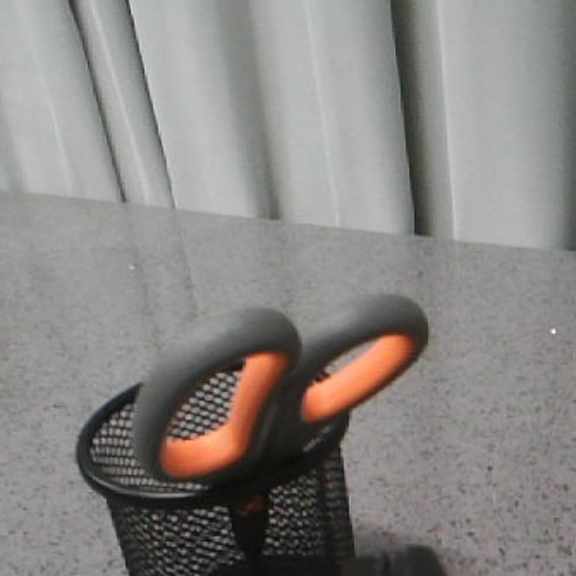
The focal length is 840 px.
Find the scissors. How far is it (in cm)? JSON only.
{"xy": [286, 399], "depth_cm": 21.5}
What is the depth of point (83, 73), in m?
0.825
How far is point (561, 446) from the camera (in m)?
0.418
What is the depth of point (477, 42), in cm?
62.2
